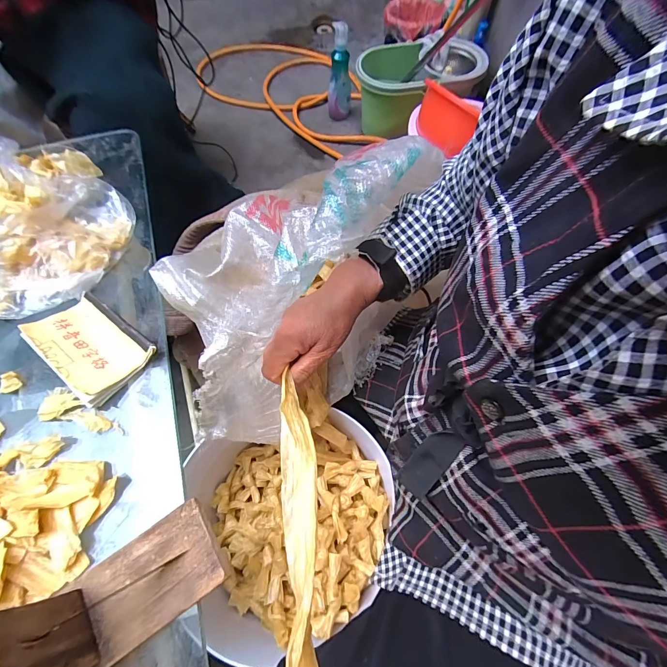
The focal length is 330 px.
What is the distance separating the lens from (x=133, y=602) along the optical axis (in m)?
0.290

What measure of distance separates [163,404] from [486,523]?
14.10 inches

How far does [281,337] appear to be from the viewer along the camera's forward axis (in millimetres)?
314

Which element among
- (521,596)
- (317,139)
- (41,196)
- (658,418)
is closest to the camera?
(658,418)

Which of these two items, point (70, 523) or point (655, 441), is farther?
point (70, 523)

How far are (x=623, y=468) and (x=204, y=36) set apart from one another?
115.45 inches

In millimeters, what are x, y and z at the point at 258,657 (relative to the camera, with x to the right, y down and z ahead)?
(-80, 347, 358)

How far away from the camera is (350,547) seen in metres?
0.438

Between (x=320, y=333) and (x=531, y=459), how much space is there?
193 millimetres

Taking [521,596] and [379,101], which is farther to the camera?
[379,101]

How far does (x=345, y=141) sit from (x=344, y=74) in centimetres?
23.9

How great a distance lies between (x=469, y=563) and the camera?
0.309 m

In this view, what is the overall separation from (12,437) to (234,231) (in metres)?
0.340

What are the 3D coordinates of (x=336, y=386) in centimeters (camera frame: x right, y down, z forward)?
(0.4, 7.2, 44.7)

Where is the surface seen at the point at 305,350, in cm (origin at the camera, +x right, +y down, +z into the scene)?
(-2.7, 1.6, 32.2)

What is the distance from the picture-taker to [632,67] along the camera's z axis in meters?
0.136

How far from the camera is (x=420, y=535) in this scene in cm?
34.1

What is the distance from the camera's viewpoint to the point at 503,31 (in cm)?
118.8

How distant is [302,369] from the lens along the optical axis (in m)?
0.326

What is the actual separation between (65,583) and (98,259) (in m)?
0.376

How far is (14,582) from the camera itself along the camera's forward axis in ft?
0.975

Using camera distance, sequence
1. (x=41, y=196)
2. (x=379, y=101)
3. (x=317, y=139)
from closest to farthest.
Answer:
1. (x=41, y=196)
2. (x=379, y=101)
3. (x=317, y=139)

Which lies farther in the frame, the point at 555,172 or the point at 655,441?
the point at 555,172
